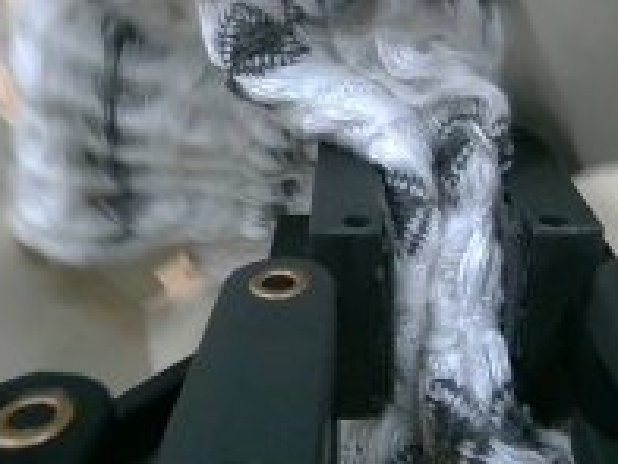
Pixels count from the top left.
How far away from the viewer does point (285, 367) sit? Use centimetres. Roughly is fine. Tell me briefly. 7 centimetres from the camera.
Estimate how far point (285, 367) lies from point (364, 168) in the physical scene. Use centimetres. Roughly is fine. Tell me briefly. roughly 4 centimetres
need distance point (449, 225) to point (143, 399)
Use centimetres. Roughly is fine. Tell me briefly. About 4 centimetres apart.
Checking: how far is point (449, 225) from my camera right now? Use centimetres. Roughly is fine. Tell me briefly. Point (449, 225) sits about 9 centimetres away.
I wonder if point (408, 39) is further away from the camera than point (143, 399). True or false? true
